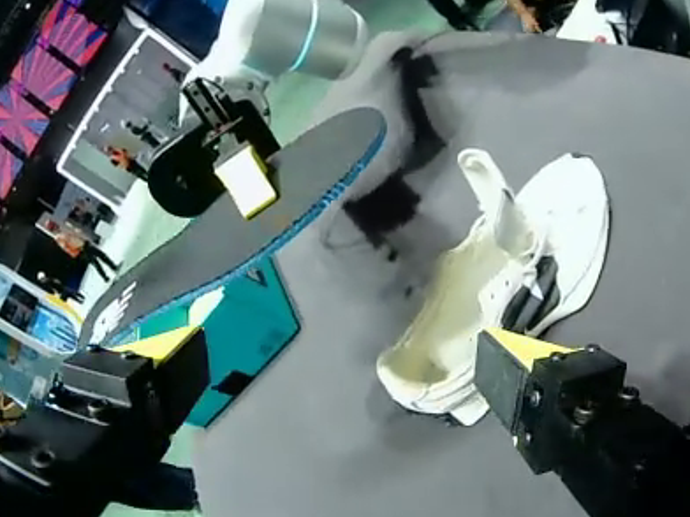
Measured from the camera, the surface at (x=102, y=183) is 5.10 meters away.
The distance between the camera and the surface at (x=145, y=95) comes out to 4.83 meters.
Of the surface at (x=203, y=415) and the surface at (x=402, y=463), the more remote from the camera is the surface at (x=203, y=415).
